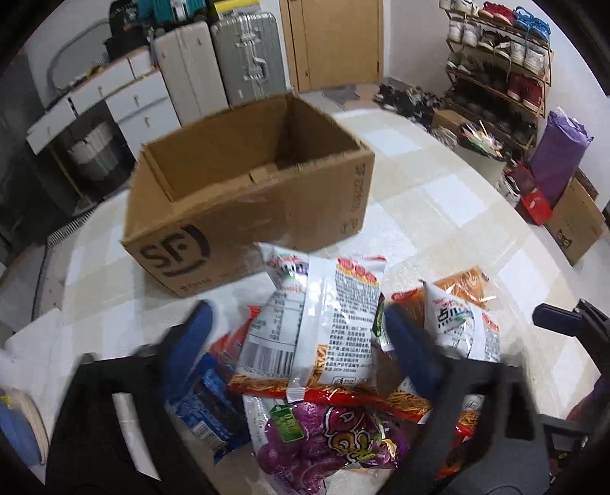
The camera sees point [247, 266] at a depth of 24.8 cm.
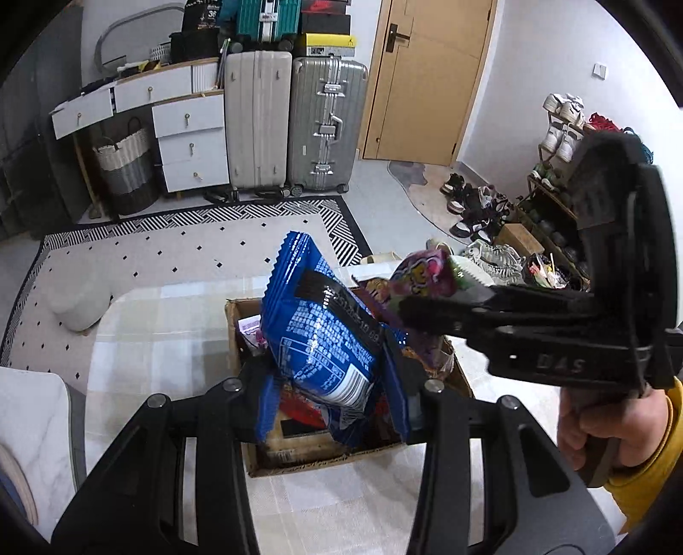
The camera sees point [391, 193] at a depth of 164.0 cm.
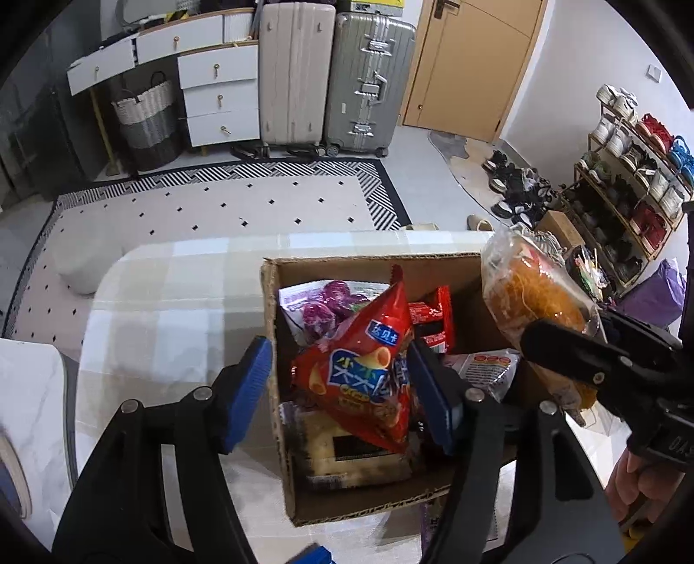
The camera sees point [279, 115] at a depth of 108.8 cm.
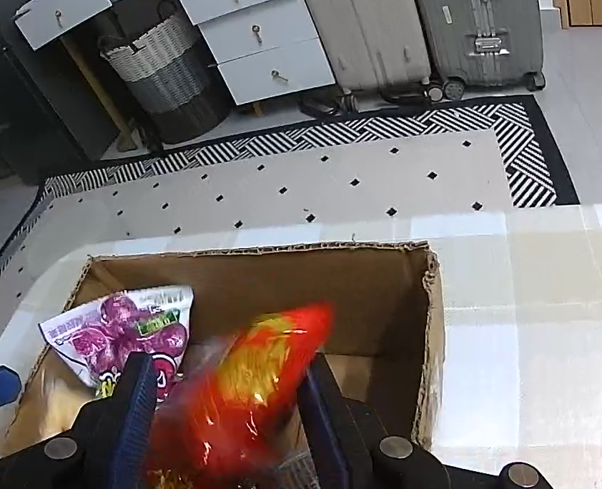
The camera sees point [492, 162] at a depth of 102.4 cm.
